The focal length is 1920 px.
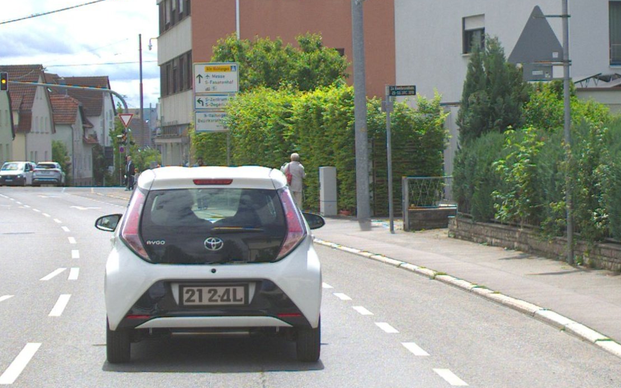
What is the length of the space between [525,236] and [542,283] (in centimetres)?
713

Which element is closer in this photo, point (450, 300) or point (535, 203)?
point (450, 300)

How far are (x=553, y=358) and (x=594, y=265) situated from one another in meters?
10.0

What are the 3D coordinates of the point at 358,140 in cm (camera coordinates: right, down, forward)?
(114, -126, 4575)

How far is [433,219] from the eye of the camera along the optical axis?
39.1 m

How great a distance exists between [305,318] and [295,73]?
53.1m

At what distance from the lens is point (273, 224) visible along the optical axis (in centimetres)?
1362

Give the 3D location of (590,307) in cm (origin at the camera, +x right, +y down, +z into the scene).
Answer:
(274, 110, 1878)

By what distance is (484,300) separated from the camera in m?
20.8

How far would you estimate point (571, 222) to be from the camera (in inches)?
1041

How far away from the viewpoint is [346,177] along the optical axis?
46719mm

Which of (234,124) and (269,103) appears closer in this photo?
(269,103)

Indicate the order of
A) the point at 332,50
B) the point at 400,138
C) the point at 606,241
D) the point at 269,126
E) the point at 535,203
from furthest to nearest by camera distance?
the point at 332,50 → the point at 269,126 → the point at 400,138 → the point at 535,203 → the point at 606,241

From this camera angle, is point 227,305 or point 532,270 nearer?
point 227,305

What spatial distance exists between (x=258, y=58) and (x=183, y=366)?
55165mm

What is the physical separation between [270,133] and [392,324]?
39021 mm

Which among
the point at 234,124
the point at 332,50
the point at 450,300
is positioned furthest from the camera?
the point at 332,50

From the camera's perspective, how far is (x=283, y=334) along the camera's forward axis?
13.6m

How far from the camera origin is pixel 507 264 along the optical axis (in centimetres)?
2637

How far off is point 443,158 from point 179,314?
31.6 metres

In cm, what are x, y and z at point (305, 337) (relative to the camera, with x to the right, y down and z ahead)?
(-3, 103, 1387)

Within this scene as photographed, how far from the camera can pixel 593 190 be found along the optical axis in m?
24.5

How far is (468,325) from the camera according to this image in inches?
705
